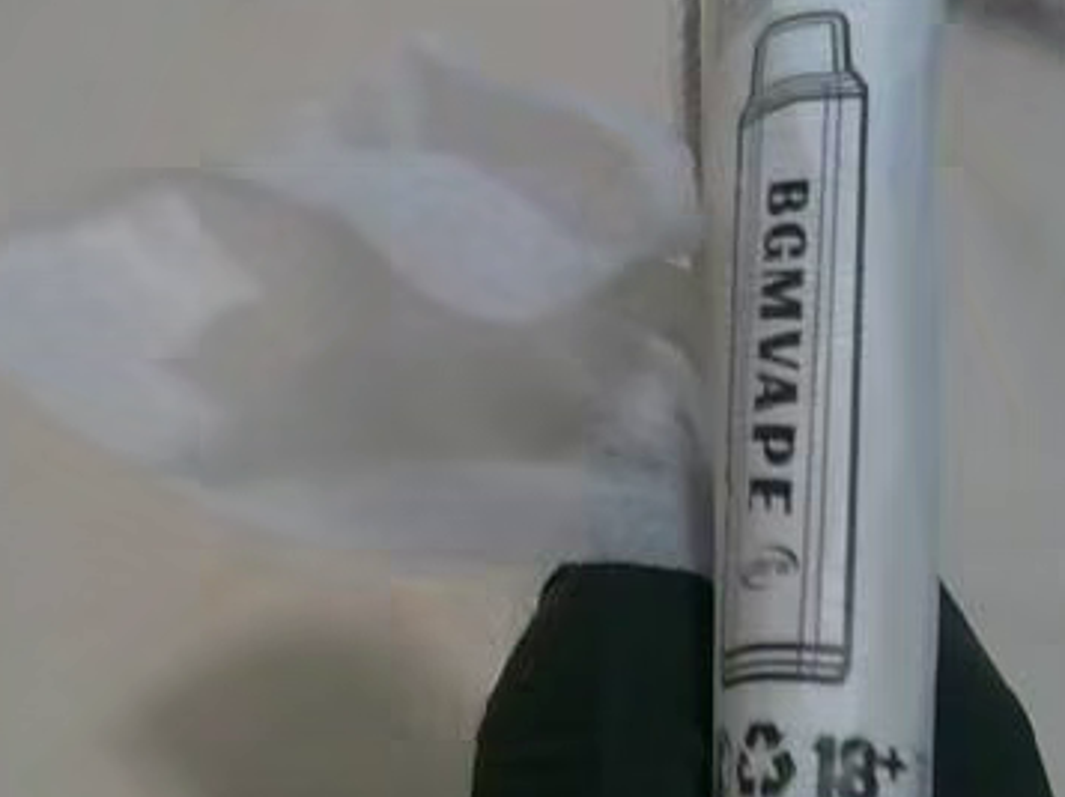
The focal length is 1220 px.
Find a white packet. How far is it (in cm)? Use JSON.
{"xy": [827, 132], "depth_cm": 7.8}
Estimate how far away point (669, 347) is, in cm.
8.6
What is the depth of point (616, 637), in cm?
7.2
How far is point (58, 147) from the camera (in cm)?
35.0
